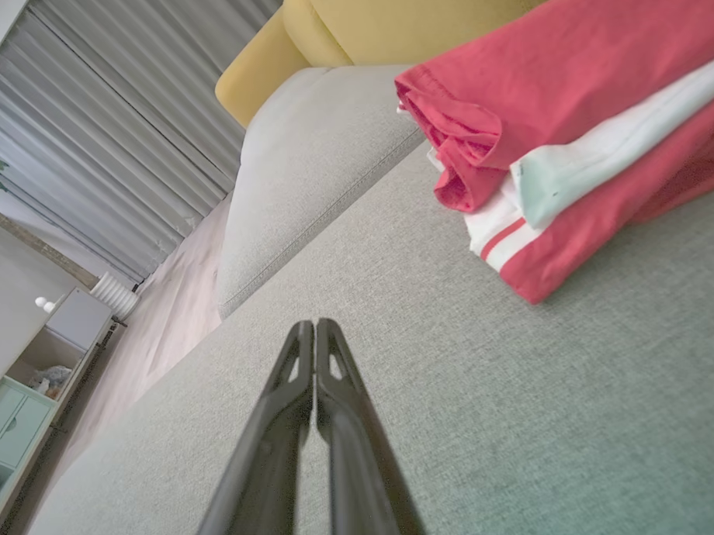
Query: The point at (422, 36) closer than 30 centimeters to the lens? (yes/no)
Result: no
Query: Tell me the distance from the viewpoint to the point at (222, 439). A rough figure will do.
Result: 25 centimeters
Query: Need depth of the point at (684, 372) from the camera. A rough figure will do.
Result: 13 centimeters
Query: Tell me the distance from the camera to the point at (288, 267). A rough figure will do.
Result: 40 centimeters
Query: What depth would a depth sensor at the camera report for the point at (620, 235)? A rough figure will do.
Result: 17 centimeters
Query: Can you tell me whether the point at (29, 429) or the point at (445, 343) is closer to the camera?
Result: the point at (445, 343)
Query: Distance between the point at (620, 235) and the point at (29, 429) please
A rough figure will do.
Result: 252 centimeters
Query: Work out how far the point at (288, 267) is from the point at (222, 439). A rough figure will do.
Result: 19 centimeters
